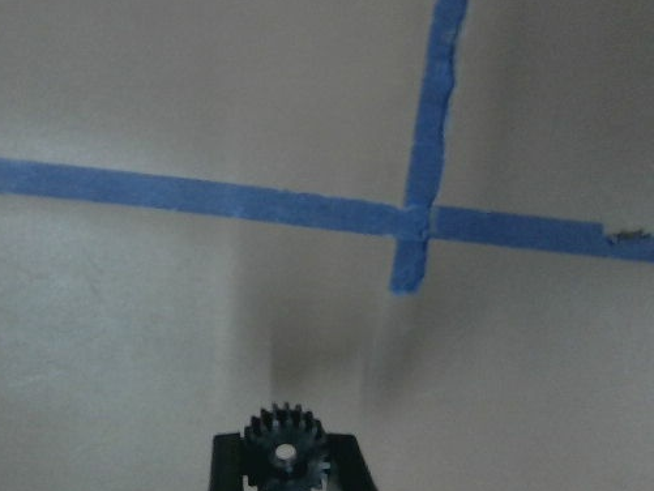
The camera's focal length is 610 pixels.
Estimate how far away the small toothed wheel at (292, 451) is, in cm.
14.3
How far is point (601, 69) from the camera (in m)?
0.170
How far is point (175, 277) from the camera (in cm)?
18.2
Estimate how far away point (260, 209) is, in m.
0.178
